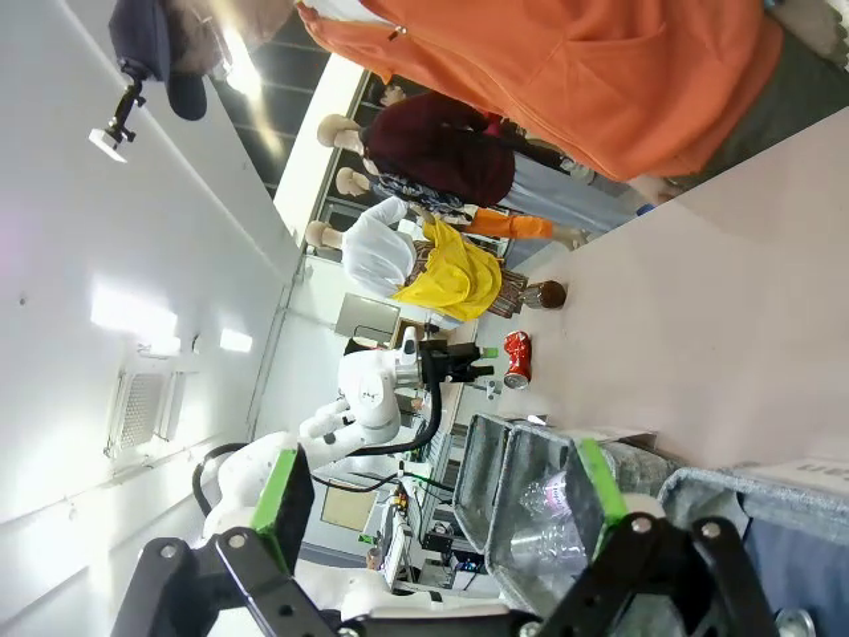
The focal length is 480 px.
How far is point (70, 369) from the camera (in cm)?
185.0
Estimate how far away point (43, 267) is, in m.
1.532
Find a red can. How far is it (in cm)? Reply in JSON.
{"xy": [518, 344], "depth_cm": 101.2}
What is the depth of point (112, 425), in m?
2.308
